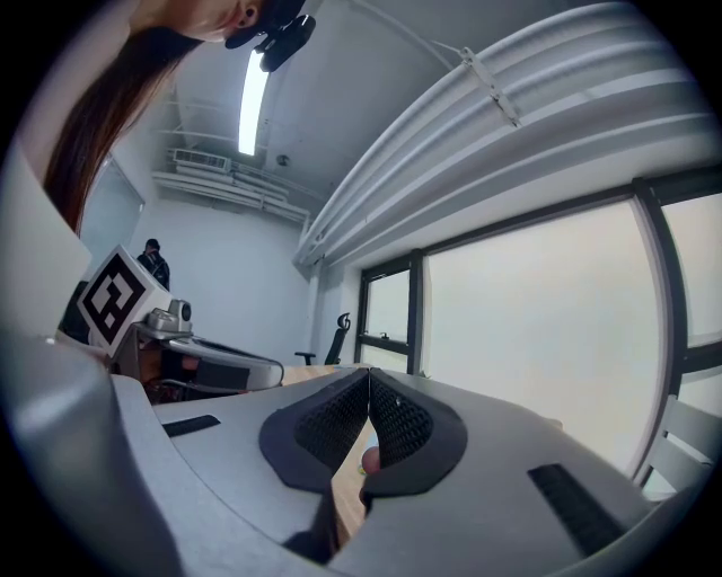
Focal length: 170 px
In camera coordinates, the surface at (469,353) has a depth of 102.5 cm.
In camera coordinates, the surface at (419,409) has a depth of 6.2 cm.
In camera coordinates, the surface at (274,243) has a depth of 255.9 cm.
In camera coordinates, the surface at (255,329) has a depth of 218.0 cm.
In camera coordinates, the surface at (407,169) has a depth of 88.4 cm.
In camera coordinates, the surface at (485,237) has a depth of 103.6 cm.
